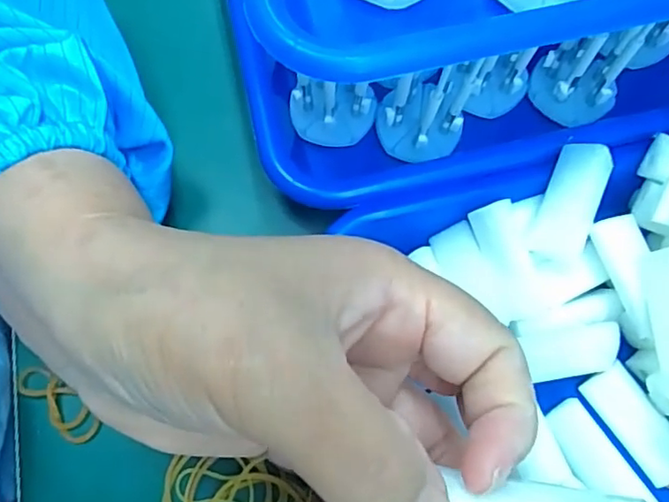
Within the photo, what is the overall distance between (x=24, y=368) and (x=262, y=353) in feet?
0.538

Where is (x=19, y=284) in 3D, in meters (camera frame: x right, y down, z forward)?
(-0.086, 0.009, 0.161)

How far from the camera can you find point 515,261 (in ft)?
0.752

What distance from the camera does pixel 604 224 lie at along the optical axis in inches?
8.76

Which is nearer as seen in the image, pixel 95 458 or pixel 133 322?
pixel 133 322

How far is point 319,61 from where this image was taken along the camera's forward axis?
0.168 m

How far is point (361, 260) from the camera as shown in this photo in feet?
0.500

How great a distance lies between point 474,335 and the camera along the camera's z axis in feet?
0.511

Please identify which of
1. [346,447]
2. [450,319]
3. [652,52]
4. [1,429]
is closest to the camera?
[346,447]

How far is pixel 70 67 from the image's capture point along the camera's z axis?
196 mm

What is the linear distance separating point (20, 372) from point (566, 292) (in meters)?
0.221

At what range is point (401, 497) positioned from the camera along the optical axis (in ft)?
0.410

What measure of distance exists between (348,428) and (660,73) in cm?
25.6

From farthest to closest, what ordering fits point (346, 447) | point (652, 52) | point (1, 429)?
point (652, 52) > point (1, 429) > point (346, 447)

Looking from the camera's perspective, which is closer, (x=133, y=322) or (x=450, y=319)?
(x=133, y=322)

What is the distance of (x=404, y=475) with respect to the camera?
124 mm

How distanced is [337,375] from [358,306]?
2.6cm

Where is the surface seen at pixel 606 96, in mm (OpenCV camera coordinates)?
(118, -67, 257)

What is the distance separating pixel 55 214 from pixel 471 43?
12.7 centimetres

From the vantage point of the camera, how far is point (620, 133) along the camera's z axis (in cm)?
24.4

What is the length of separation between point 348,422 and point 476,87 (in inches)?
7.30

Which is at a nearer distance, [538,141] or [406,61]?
[406,61]

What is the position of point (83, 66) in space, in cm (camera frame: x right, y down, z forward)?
(-8.3, -6.1, 19.6)
